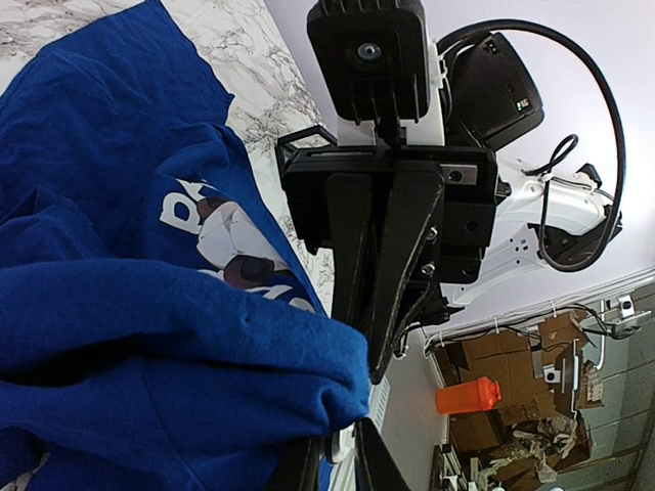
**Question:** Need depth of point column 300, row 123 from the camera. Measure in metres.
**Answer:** Depth: 0.577 metres.

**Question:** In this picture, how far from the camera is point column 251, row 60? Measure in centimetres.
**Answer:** Point column 251, row 60 sits about 47.7 centimetres away.

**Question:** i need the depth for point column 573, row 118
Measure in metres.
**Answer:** Roughly 0.577 metres from the viewpoint.

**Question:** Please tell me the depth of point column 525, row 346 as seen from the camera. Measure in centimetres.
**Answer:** Roughly 222.7 centimetres.

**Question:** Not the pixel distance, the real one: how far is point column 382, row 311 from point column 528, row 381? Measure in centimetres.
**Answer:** ~291.3 centimetres

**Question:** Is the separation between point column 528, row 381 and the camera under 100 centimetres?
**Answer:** No

